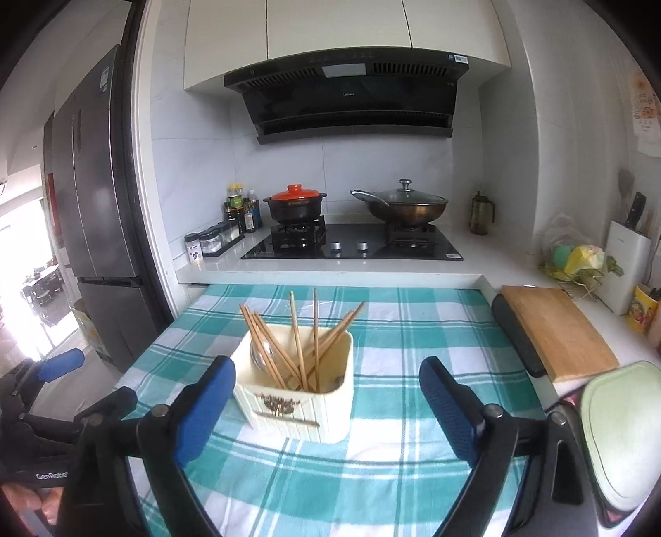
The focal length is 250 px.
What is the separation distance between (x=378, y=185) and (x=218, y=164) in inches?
30.47

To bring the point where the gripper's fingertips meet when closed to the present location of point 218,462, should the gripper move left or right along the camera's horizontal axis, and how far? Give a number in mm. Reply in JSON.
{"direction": "left", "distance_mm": 162}

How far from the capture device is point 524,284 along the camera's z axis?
552 mm

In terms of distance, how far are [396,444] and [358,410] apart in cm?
8.7

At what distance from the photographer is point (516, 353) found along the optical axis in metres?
0.418

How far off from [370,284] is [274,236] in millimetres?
456

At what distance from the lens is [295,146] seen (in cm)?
109.9

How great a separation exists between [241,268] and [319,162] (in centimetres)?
67.2

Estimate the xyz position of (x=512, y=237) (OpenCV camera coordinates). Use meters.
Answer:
(0.707, -0.183, 0.761)

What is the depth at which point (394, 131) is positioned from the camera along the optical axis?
921 mm

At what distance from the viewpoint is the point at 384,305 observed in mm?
639

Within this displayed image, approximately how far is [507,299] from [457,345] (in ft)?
0.577

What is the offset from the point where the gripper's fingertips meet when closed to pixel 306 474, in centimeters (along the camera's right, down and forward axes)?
(-2.8, 22.1, 14.9)

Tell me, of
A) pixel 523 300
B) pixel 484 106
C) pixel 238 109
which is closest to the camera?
pixel 523 300

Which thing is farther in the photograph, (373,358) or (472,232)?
(472,232)

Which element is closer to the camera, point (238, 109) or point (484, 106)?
point (484, 106)

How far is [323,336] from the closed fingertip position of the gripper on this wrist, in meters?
0.253

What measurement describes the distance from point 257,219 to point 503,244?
1.145 metres

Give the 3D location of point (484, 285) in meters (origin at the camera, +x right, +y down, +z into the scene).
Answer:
(0.443, -0.001, 0.614)

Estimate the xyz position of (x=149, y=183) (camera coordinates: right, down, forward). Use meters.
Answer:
(-0.587, -0.341, 0.643)

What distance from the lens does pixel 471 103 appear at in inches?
32.57

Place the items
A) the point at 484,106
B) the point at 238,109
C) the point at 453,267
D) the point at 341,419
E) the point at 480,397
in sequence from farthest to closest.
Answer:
1. the point at 238,109
2. the point at 484,106
3. the point at 453,267
4. the point at 480,397
5. the point at 341,419

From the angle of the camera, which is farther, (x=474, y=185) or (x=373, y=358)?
(x=474, y=185)

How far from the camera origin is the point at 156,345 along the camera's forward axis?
53.6 centimetres

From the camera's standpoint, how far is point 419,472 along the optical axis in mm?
260

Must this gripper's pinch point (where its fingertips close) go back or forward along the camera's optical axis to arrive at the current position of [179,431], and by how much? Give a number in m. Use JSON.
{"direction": "back", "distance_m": 0.064}

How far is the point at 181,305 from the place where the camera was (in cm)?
86.1
